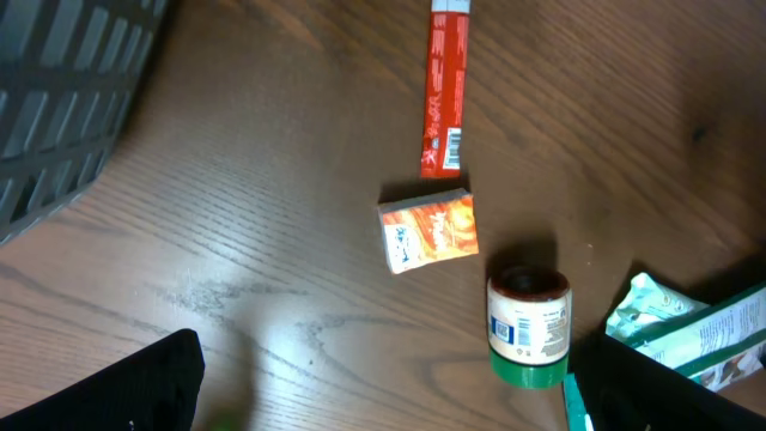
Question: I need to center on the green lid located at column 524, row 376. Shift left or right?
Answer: right

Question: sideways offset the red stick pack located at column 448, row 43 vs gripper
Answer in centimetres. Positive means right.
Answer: 4.6

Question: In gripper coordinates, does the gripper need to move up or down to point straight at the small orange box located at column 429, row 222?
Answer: down

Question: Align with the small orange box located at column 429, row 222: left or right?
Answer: right

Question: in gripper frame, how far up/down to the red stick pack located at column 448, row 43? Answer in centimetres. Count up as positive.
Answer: 6.0

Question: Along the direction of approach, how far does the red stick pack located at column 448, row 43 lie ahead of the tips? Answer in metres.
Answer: 0.245

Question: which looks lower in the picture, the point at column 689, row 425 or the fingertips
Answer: the point at column 689, row 425

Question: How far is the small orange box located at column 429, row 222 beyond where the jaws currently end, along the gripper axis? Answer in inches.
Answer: 7.6

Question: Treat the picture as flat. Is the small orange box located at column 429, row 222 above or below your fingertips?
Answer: above

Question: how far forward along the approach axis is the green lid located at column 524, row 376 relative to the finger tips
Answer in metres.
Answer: 0.157

